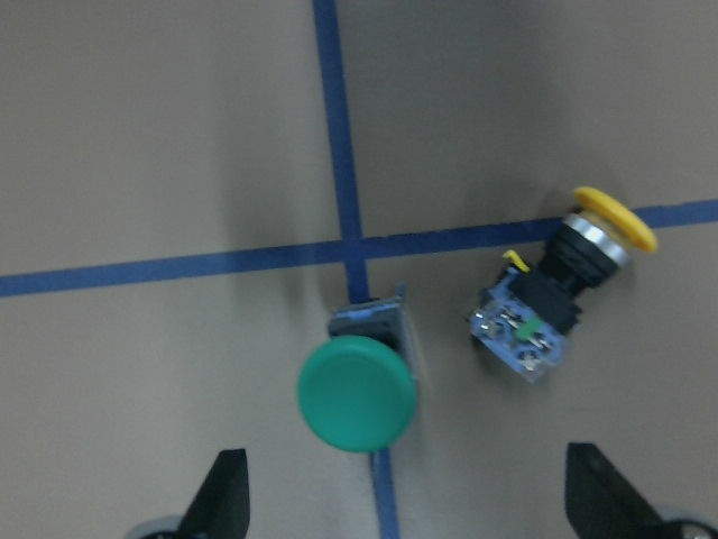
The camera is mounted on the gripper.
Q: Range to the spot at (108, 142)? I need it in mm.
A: The spot at (108, 142) lies at roughly 237 millimeters from the camera.
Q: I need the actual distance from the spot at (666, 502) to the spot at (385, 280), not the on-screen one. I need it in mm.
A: The actual distance between the spot at (666, 502) and the spot at (385, 280) is close to 174 millimeters.
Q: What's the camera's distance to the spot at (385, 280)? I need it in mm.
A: The camera is separated from the spot at (385, 280) by 242 millimeters.
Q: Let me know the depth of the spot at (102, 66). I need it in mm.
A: The scene depth at the spot at (102, 66) is 233 millimeters.
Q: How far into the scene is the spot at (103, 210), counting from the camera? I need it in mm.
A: The depth of the spot at (103, 210) is 241 millimeters.
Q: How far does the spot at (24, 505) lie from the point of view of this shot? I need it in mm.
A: Looking through the camera, the spot at (24, 505) is about 261 millimeters away.
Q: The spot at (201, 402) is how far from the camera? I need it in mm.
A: Seen from the camera, the spot at (201, 402) lies at a depth of 251 millimeters.
